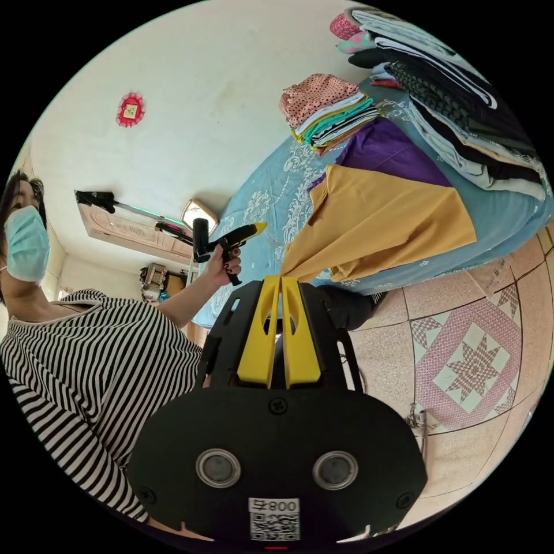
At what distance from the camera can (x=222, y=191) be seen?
55.63 inches

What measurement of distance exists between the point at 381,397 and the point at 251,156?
6.684 ft

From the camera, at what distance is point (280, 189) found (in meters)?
0.825

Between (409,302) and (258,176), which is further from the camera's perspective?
(258,176)

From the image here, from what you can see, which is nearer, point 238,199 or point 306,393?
point 306,393

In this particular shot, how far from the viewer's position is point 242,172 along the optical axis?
122.8 centimetres

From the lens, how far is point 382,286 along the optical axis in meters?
0.547

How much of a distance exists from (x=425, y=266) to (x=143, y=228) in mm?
2862

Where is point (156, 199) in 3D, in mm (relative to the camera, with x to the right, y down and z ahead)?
(-1381, -912, 1355)

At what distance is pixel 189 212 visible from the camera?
1.542m

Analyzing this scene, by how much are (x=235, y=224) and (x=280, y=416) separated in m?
1.316

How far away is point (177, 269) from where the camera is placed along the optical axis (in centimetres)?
296.4

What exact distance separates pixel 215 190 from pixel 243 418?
1.772m

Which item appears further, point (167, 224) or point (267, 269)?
point (167, 224)

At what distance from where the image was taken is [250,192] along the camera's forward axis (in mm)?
1119

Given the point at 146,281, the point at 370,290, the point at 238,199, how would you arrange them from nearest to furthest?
the point at 370,290 < the point at 238,199 < the point at 146,281

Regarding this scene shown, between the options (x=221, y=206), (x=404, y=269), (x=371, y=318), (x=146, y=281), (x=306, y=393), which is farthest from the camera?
(x=146, y=281)

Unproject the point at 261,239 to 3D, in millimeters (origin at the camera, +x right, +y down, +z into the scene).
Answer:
(-102, -227, 852)

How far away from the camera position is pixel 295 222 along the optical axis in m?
0.677

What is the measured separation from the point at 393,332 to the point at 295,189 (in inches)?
39.97

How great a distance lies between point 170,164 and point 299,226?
1393 mm

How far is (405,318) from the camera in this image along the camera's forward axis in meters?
0.805

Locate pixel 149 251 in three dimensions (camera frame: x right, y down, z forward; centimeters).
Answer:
(-233.5, -53.8, 232.5)
